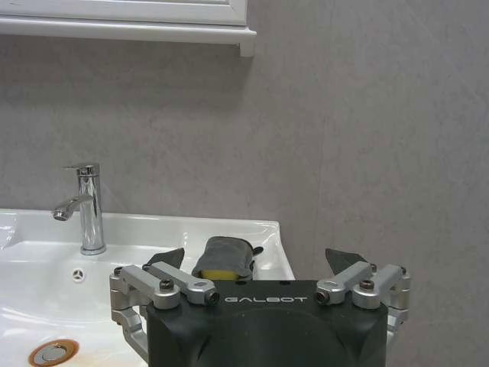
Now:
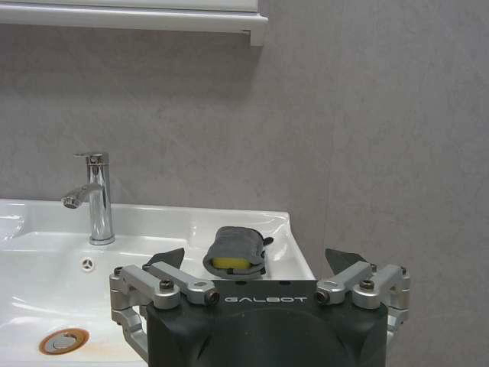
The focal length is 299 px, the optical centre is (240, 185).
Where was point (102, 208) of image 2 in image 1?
[92, 217]
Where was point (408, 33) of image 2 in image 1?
[396, 45]
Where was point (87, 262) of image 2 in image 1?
[78, 273]
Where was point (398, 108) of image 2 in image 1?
[386, 119]
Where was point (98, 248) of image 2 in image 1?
[89, 258]
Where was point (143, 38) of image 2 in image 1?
[133, 49]
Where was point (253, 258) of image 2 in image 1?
[241, 270]
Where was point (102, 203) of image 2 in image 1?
[92, 213]
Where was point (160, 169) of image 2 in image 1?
[151, 179]
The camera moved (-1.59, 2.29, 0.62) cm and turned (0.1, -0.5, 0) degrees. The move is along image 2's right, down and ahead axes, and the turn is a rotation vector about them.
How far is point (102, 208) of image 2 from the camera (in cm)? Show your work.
Match in image 1: (92, 217)
Lens distortion: small
With the camera's turn undone = (92, 217) rotated by (-0.1, 0.5, 0) degrees = (95, 217)
Disparity in y = 217 - 208 = 9 px, too small to triangulate
Depth by eye ≈ 61.5 cm
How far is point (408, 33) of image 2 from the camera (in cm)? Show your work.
Match in image 1: (396, 45)
Lens distortion: small
With the camera's turn undone = (396, 45) rotated by (-0.1, 0.5, 0) degrees = (399, 45)
Disparity in y = 45 - 33 = 12 px
Pixels from centre = 45 - 185 = -140 px
Depth = (focal length · move down - pixels from centre · move ahead) / disparity = (299 · 2.29 - (-140) · 0.62) / 12 = (684.71 - (-86.8)) / 12 = 771.51 / 12 = 64.3 cm
